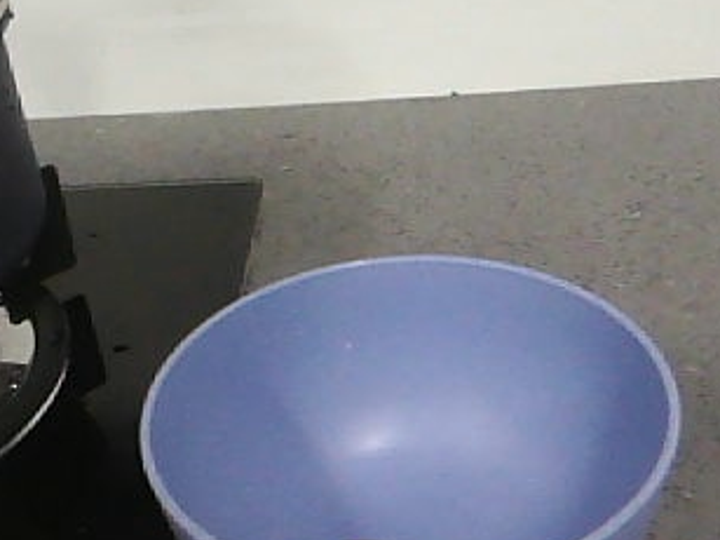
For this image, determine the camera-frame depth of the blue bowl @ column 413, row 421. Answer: 15.9 in
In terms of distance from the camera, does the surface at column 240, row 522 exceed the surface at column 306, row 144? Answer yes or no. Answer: no
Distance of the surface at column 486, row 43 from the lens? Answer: 26.0 in
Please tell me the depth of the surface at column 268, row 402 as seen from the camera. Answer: 15.1 in
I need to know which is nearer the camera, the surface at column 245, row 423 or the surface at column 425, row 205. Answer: the surface at column 245, row 423
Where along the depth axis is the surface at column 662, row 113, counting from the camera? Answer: 24.8 in
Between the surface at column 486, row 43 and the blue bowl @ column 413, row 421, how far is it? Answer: 12.5 in
